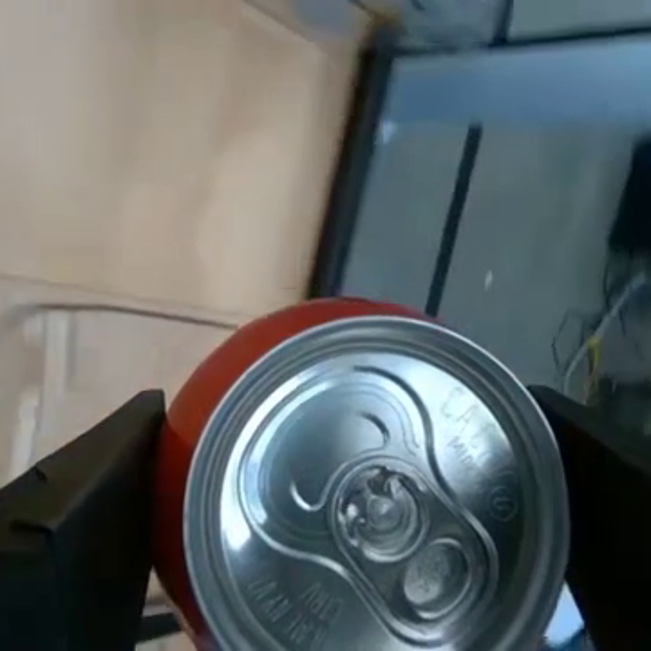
Input: I want to know the distance between the gripper fingertips and the red soda can at (x=360, y=478). Reply in plain English.
Output: Right now, the red soda can at (x=360, y=478) is 2.9 centimeters from the gripper tips.
